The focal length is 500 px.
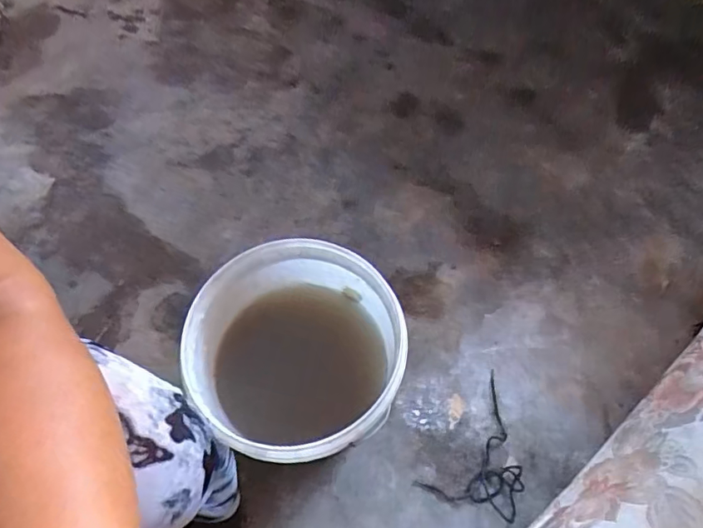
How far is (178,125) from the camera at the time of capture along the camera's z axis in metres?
1.020

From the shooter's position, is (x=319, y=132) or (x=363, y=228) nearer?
(x=363, y=228)

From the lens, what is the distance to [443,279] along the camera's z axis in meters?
0.879

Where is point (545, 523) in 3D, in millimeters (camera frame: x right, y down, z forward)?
(203, 271, 518)

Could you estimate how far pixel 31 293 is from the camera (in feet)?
0.889

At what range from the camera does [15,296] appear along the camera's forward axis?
10.45 inches

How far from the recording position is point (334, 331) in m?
0.817

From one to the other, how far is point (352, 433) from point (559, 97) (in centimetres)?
86.4

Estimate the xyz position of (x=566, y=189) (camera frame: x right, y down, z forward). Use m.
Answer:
(0.421, -0.145, 0.964)

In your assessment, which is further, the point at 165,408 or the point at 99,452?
the point at 165,408

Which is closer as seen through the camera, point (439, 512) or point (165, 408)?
point (165, 408)

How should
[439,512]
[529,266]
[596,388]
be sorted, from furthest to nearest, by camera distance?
[529,266], [596,388], [439,512]

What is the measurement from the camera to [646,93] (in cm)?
128.1

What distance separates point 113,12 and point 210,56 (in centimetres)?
25.4

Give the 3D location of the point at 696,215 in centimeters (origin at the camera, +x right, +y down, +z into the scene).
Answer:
(64.1, -9.0, 90.6)

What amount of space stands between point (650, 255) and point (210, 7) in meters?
1.038

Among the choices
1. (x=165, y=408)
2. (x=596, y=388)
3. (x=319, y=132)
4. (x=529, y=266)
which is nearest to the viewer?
(x=165, y=408)

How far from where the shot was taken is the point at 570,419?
769 millimetres

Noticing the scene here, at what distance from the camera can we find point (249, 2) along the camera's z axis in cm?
112.5

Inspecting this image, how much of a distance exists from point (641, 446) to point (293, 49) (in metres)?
0.974

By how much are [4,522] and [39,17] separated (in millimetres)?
1269

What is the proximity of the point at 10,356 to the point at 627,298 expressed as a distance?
888mm

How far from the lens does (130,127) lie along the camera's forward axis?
1034 mm
